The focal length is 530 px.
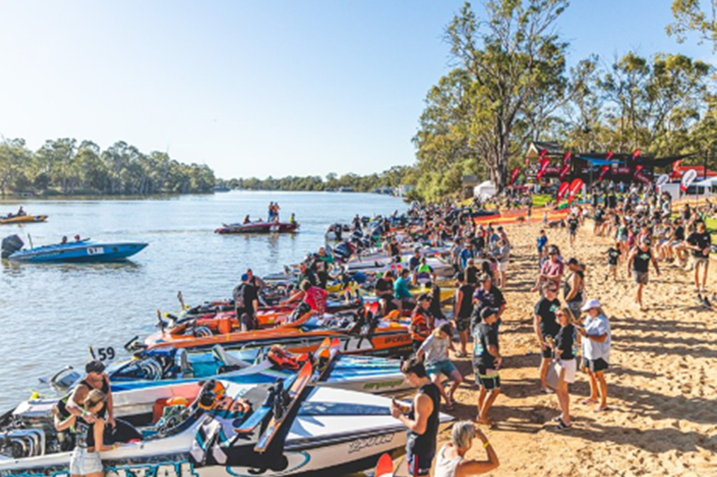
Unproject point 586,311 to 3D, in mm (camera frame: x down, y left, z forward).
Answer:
(1073, -3373, 7731)

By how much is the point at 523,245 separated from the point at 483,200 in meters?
28.4

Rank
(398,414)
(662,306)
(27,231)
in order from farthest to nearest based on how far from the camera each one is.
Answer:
(27,231)
(662,306)
(398,414)

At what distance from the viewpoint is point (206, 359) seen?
36.6 feet

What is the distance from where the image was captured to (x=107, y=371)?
33.0 feet

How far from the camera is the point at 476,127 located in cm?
4799

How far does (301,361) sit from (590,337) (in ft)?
16.9

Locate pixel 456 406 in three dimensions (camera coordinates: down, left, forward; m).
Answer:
(2.95, -1.72, 9.19)

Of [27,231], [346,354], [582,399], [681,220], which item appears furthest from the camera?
[27,231]

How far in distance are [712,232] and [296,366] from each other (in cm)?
2086

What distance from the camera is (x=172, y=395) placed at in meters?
8.76

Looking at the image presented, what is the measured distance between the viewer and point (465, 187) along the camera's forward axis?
7581 centimetres

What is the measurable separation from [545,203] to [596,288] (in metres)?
33.0

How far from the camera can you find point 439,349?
7.99m

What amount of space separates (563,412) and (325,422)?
3431 millimetres

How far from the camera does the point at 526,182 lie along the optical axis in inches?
2487

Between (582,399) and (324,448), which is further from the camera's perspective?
(582,399)

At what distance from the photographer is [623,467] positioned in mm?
6422

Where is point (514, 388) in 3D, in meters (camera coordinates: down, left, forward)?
(2.74, -2.86, 9.56)

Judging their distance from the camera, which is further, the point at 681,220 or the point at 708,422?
the point at 681,220

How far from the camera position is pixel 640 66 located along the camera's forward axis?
2152 inches

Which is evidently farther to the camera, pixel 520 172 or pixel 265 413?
pixel 520 172

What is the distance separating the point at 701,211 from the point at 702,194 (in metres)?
16.8
